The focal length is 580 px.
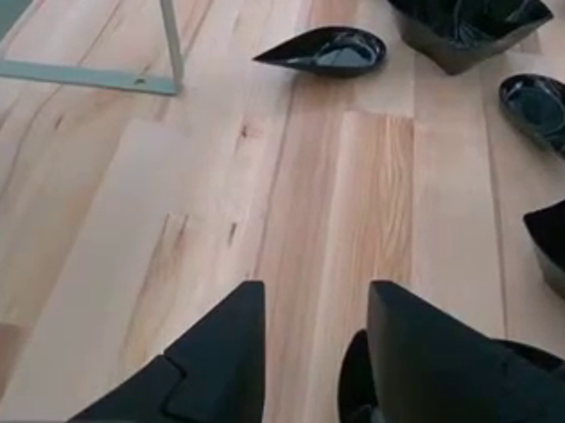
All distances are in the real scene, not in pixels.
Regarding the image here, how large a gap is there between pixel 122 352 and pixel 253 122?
164 mm

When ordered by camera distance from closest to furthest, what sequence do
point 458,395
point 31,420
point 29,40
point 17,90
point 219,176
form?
1. point 458,395
2. point 31,420
3. point 219,176
4. point 17,90
5. point 29,40

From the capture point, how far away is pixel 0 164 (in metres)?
0.34

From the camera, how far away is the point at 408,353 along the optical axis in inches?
3.33

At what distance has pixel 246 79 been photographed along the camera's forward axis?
0.39 m

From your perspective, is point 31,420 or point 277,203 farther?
point 277,203

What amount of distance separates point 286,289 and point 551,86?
22.0cm

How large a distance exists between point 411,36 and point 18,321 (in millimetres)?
303

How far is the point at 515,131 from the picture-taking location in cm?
35.8

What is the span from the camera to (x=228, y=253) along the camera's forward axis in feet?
0.98

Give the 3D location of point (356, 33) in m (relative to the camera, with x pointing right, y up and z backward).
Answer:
(0.051, 0.124, -0.404)

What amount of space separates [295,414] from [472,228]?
139mm

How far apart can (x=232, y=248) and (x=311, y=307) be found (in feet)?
0.17

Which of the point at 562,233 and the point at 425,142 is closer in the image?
the point at 562,233

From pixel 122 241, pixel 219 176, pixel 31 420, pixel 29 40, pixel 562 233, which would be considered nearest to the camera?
pixel 31 420

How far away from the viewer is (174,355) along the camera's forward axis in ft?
0.24

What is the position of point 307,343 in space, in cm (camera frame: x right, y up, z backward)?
(1.1, -6.1, -26.9)

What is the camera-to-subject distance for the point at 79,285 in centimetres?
28.7

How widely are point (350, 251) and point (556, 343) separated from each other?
0.343ft

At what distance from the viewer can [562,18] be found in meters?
0.44

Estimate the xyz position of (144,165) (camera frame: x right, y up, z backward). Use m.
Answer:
(-0.081, 0.027, -0.339)

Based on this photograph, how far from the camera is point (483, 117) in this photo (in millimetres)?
366
